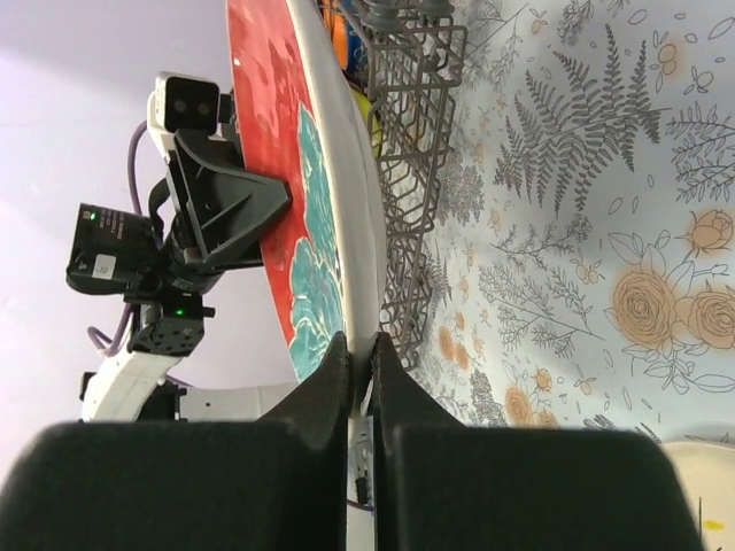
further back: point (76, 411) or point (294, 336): point (76, 411)
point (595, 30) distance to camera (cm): 24.1
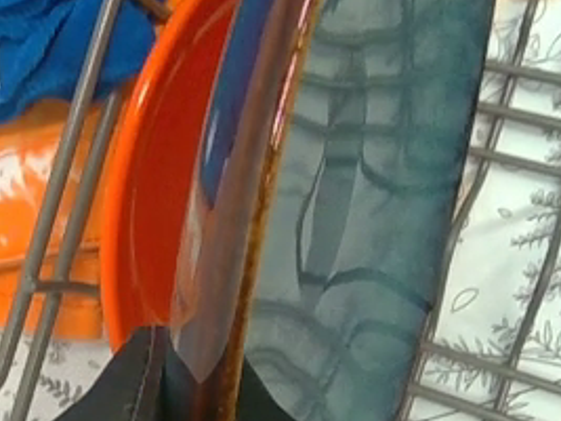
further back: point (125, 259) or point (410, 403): point (410, 403)
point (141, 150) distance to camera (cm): 18.9
